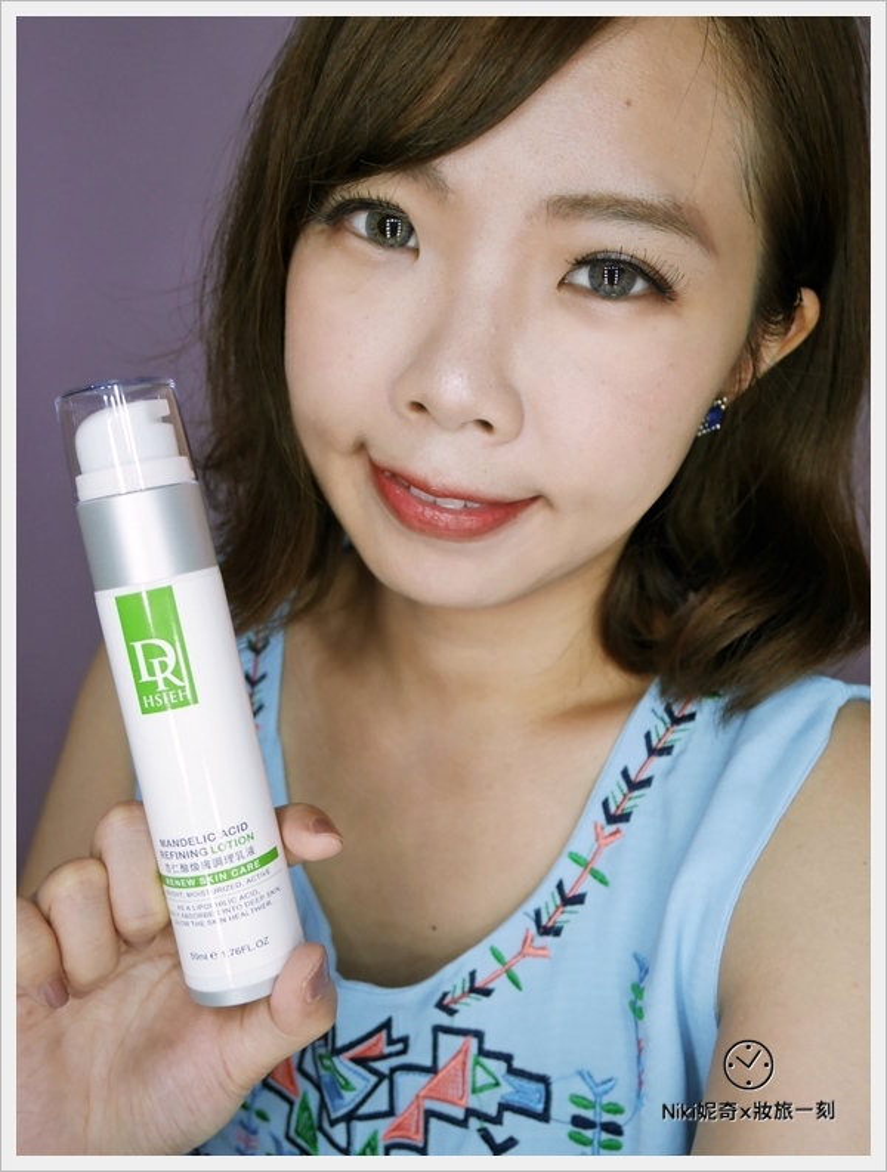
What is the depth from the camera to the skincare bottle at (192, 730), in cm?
28.7
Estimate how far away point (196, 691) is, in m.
0.270
